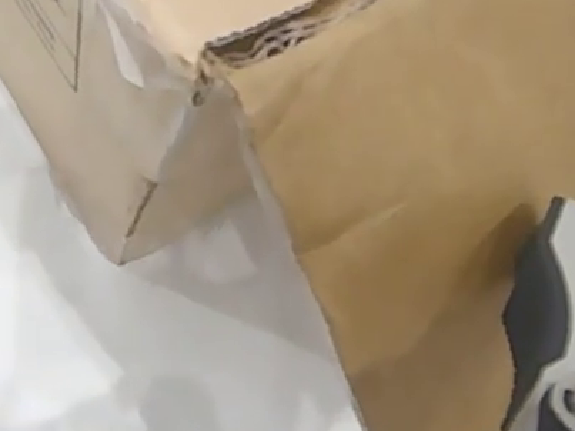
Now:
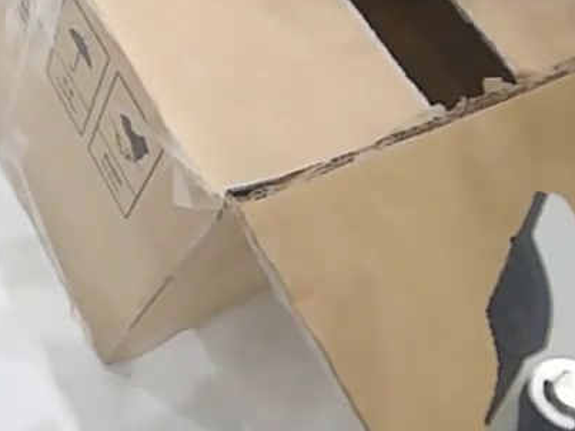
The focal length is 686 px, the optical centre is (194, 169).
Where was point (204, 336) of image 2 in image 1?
[249, 209]
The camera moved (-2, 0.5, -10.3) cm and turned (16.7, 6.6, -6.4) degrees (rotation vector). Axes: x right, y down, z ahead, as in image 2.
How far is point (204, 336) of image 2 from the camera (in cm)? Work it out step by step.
In image 1: (249, 209)
Lens distortion: small
Without the rotation = (249, 209) rotated by (-16.7, -6.6, 6.4) degrees = (154, 420)
Parallax in y = 420 - 336 = 84 px
Pixels from centre = 420 - 169 = 251 px
Depth = (focal length × move down - pixels from centre × move ahead) / parallax = (686 × 0.5 - 251 × (-10.3)) / 84 = (343 - (-2585.3)) / 84 = 2928.3 / 84 = 34.9 cm
